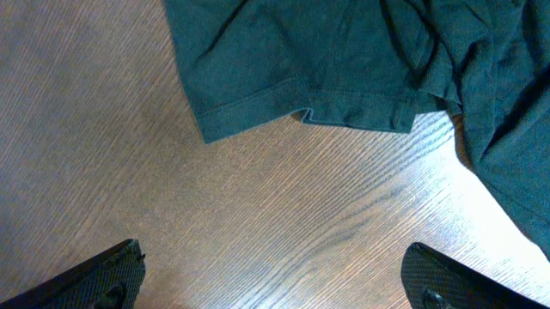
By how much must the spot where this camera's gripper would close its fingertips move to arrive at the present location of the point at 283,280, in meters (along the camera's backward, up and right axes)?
(-0.150, -0.077, 0.010)

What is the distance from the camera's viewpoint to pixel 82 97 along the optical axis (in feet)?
0.758

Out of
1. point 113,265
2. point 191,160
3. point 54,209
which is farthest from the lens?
point 54,209

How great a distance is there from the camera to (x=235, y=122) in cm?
21.7

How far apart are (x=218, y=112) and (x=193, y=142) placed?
0.034 m

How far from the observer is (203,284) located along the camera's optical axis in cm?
25.6

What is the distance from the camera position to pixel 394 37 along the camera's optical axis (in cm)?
18.9

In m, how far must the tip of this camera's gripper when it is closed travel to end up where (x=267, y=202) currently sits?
0.136

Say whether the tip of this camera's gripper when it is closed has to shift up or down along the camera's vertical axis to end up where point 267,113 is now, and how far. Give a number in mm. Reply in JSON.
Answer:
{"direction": "up", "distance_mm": 65}

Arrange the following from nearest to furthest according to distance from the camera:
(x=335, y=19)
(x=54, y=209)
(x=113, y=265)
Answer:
1. (x=113, y=265)
2. (x=335, y=19)
3. (x=54, y=209)

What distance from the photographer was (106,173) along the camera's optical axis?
0.800 ft

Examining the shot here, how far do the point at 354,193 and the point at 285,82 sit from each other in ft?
0.333

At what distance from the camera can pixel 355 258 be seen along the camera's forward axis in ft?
0.763

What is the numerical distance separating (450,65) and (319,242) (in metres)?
0.162

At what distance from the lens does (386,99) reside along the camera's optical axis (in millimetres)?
198

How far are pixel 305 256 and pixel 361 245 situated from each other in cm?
4.7

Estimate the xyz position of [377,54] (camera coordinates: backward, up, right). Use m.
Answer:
(-0.194, 0.069, 0.073)

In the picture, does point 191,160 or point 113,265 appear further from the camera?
point 191,160

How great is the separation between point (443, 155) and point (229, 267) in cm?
19.8

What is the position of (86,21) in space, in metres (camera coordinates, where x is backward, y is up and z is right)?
(-0.217, 0.104, -0.146)

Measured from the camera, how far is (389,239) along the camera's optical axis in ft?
0.739

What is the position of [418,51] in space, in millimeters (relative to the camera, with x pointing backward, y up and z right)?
(-184, 68, 97)

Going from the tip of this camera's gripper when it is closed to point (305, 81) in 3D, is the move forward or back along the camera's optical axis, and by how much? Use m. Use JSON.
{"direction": "forward", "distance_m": 0.100}

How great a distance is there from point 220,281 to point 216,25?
0.216 m

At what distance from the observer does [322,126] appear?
0.213 meters

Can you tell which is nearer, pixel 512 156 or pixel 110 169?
pixel 512 156

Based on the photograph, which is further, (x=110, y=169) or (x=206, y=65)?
(x=110, y=169)
